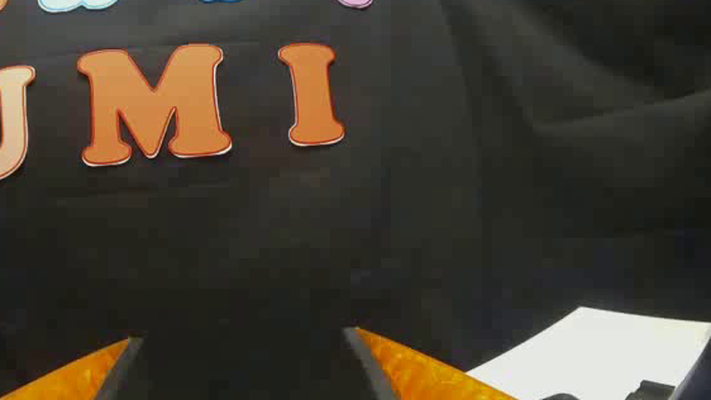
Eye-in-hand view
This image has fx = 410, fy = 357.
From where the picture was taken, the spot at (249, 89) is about 111.0 cm away.
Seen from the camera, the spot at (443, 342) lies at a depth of 149.5 cm.
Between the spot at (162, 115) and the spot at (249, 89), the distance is 26.6 cm.
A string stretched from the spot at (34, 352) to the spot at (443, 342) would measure 144.0 cm.
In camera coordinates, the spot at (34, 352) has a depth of 94.3 cm.
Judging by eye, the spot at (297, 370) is 126.9 cm from the camera.
